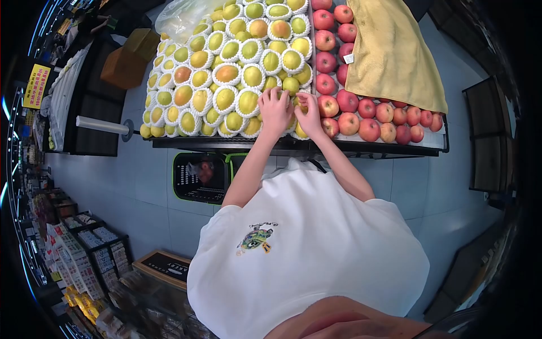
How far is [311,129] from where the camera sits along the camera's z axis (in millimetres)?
488

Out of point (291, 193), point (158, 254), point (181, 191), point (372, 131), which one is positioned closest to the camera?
point (291, 193)

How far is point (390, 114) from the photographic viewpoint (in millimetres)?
508

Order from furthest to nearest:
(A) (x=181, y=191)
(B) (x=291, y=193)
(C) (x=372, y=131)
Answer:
(A) (x=181, y=191), (C) (x=372, y=131), (B) (x=291, y=193)

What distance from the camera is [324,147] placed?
1.596 feet

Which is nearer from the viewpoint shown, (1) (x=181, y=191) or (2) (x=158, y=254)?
(1) (x=181, y=191)

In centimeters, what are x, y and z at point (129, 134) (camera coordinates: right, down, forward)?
(-64.2, -12.0, 65.8)

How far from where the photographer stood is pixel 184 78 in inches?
21.43

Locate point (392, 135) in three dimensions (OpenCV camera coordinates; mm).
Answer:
(486, -90, 510)

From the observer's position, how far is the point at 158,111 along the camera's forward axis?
0.594 m

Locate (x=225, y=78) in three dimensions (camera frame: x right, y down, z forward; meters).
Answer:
(-0.122, -0.265, 0.518)

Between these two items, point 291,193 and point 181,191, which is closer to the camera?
point 291,193

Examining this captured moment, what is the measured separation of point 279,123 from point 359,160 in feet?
6.173

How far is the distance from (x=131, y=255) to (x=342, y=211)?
9.008 ft

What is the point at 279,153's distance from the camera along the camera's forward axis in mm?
1441

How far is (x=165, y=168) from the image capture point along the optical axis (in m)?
1.702

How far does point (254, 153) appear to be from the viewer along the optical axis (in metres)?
0.480

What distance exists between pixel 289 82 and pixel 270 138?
0.212m

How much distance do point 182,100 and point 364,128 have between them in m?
0.655

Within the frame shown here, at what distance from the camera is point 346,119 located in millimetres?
535

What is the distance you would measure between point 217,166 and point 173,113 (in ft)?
3.598

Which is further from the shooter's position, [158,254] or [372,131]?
[158,254]

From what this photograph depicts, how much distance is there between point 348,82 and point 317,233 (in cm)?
51.0
